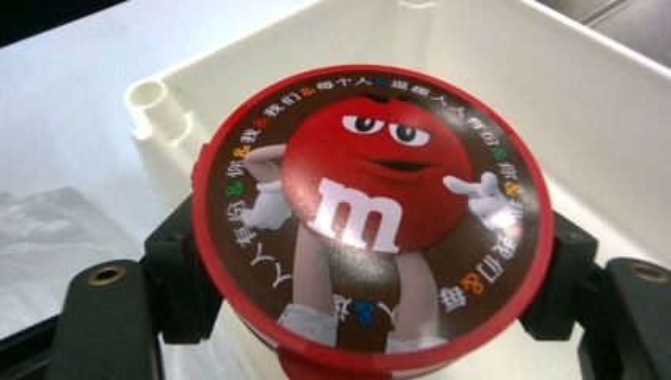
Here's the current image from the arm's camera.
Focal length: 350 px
Depth-wise, the spot at pixel column 18, row 228 exceeds the spot at pixel column 565, row 26 by 0.058 m.
A straight line from the spot at pixel column 347, row 21 to the spot at pixel column 211, row 125 would be 0.102 m long.
The range from the camera to the spot at pixel column 624, row 72 is 0.155 m.
The spot at pixel column 347, row 21 is at a depth of 0.205 m.
From the viewpoint of this photo, the spot at pixel column 37, row 149 is 0.256 m away.
The camera sees the spot at pixel column 124, row 222 at a depth of 0.218 m.
Seen from the camera, the spot at pixel column 211, row 125 lies at a depth of 0.197 m.
The real-world distance between the spot at pixel column 18, row 228 and the spot at pixel column 124, row 222 is approximately 0.073 m.
